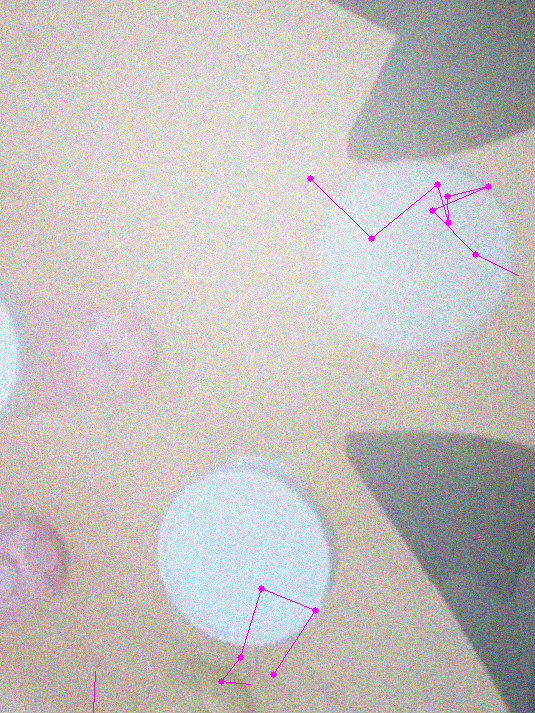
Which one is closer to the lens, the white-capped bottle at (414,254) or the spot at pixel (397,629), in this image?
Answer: white-capped bottle at (414,254)
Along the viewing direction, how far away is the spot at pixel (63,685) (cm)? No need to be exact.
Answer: 18
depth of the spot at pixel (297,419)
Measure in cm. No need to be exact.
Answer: 16
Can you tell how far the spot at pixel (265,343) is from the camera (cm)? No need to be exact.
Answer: 17
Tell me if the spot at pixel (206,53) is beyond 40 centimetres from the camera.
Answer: Nope
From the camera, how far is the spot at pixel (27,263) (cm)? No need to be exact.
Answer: 18
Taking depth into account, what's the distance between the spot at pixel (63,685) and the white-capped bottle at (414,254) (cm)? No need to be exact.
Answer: 15
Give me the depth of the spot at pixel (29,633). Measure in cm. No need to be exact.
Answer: 18
